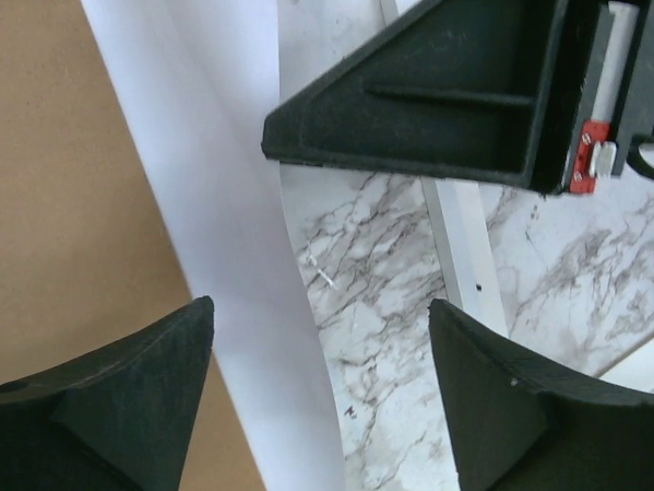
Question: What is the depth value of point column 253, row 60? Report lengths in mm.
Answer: 236 mm

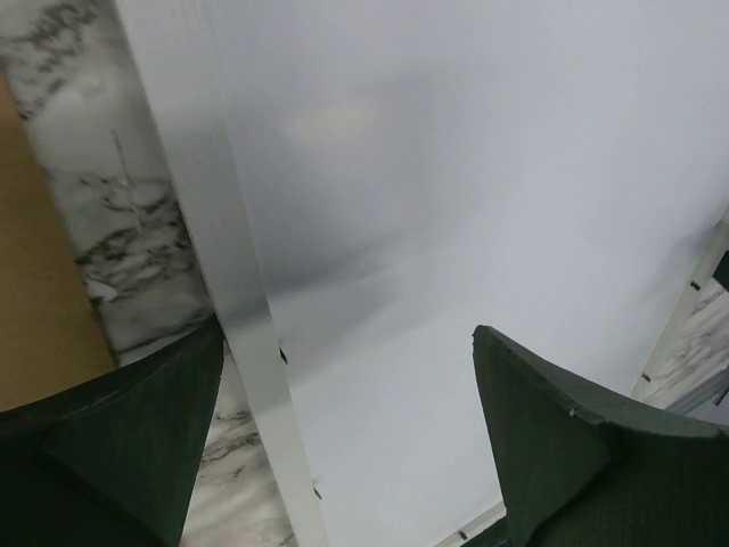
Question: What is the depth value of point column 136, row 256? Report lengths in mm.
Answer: 123 mm

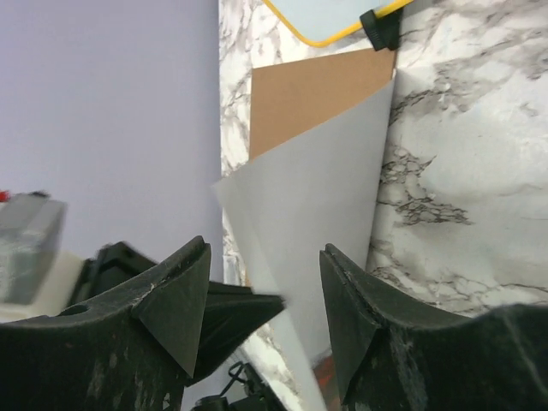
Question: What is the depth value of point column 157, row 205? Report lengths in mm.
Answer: 727 mm

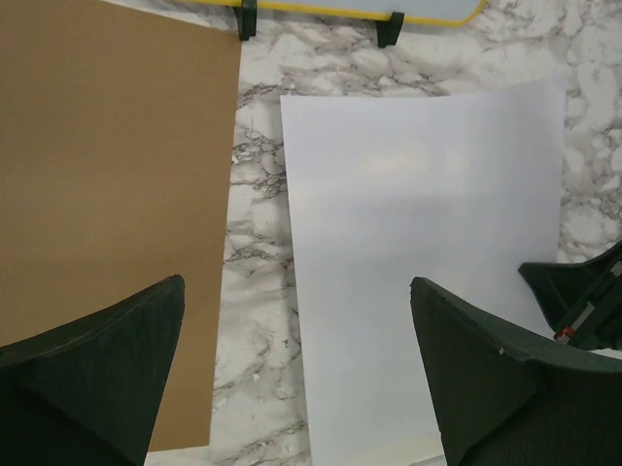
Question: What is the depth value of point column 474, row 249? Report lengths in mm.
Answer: 456 mm

